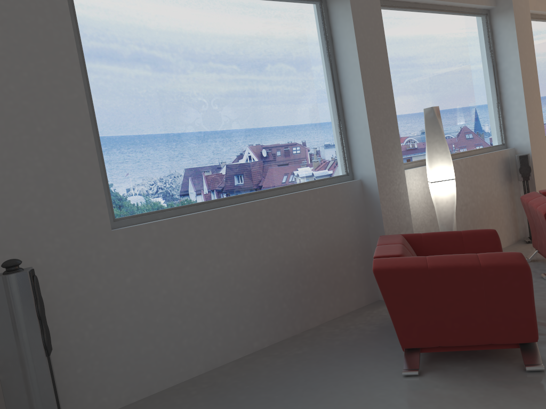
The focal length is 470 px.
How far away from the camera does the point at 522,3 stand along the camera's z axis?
5.95 meters

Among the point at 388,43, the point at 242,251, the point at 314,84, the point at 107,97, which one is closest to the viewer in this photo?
the point at 107,97

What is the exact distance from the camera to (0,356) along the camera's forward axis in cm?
249

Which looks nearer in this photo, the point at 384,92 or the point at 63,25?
the point at 63,25

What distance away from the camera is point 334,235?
171 inches

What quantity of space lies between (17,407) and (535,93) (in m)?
6.40

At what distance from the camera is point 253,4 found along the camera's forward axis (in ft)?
13.4

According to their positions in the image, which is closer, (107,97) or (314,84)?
(107,97)

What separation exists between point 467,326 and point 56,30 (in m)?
3.25

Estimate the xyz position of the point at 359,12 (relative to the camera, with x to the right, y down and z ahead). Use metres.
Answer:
(0.79, -1.76, 4.34)

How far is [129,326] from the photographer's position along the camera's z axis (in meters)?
3.28

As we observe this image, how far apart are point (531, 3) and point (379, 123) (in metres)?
3.82

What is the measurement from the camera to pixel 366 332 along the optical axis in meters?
3.86

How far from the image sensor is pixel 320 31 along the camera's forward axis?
4.50 meters

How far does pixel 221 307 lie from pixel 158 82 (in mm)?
1791

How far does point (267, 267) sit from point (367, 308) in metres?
1.16

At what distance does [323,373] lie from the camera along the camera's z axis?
10.6 feet

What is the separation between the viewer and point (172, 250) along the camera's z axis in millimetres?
3468

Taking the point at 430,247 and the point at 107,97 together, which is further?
the point at 430,247

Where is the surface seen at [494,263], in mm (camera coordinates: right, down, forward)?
(1335, 359, 2855)

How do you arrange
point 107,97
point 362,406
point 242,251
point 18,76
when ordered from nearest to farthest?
point 362,406 < point 18,76 < point 107,97 < point 242,251

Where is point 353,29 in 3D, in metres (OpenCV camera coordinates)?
(0.73, -1.60, 4.31)

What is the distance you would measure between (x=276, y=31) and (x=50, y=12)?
6.24 feet
